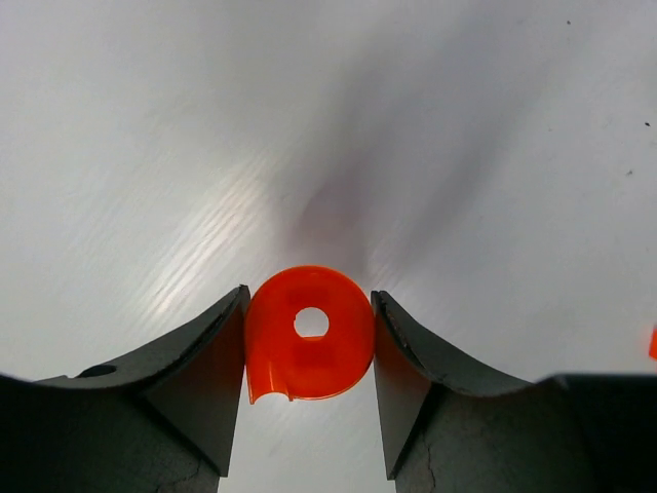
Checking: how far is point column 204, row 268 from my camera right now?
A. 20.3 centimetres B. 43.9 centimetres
A. 20.3 centimetres
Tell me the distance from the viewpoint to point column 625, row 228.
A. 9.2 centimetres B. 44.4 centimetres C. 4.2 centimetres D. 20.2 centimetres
D. 20.2 centimetres
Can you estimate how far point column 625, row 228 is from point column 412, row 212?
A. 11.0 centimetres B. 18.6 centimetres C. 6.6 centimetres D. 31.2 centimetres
A. 11.0 centimetres
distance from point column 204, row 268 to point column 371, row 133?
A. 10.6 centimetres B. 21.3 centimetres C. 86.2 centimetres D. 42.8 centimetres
A. 10.6 centimetres
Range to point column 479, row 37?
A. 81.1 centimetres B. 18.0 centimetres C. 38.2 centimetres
B. 18.0 centimetres
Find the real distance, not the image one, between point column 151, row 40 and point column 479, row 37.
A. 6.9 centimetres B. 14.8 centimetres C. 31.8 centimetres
B. 14.8 centimetres
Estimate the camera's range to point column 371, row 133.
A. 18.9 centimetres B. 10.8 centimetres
A. 18.9 centimetres
